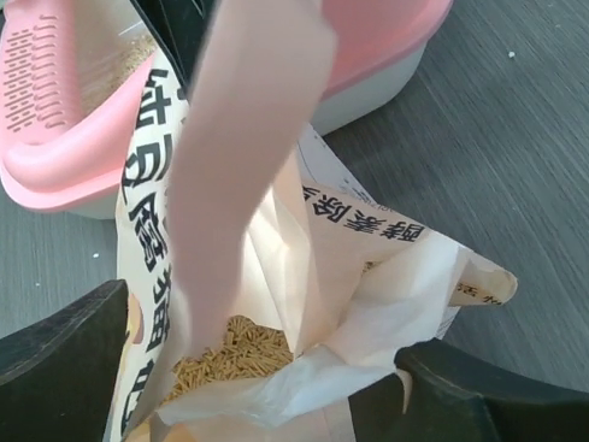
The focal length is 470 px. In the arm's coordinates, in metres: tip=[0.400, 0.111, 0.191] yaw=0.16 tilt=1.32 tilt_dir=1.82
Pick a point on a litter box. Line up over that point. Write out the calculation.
Litter box: pixel (387, 0)
Where the gripper would land: (319, 379)
Gap right in the picture ≈ 0.070 m
Gap up in the picture ≈ 0.193 m
Picture right, in the arm's axes = (cos(yaw), sin(yaw)) = (cos(0.16), sin(0.16)) = (0.987, 0.159)
Picture up, in the arm's axes = (-sin(yaw), cos(yaw)) = (-0.159, 0.987)
Move = gap right × picture right + gap up × picture up = 0.070 × (0.987, 0.159) + 0.193 × (-0.159, 0.987) = (0.038, 0.202) m
Goal = tip + move = (0.400, 0.111) + (0.038, 0.202) = (0.438, 0.313) m
Length of the move = √(0.038² + 0.202²) = 0.206 m
Lined up already (within 0.02 m)? 0.206 ≥ 0.02, so no
